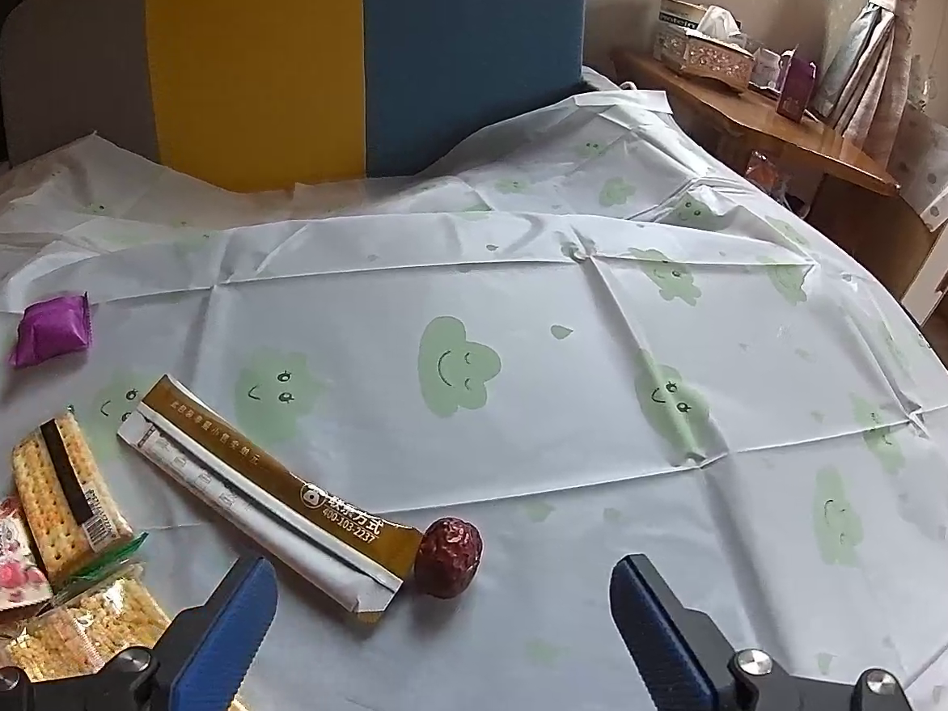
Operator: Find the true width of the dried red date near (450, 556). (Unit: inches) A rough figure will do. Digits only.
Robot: 1
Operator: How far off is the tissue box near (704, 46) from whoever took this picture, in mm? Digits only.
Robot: 668
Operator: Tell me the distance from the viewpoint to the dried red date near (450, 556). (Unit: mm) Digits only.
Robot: 187
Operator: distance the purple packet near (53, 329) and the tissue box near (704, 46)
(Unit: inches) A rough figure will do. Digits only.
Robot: 44
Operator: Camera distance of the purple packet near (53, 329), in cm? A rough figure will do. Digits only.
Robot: 24
